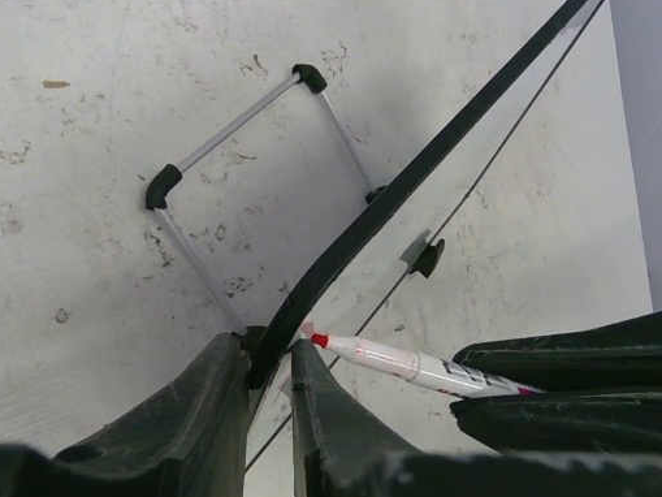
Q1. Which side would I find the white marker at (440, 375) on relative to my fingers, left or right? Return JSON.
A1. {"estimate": "right"}

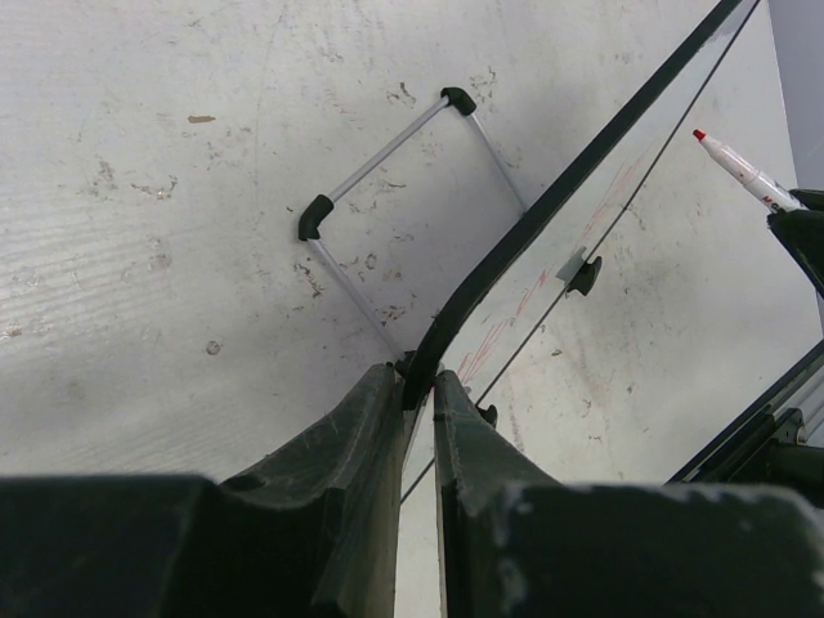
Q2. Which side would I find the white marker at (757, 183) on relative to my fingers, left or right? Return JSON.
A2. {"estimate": "right"}

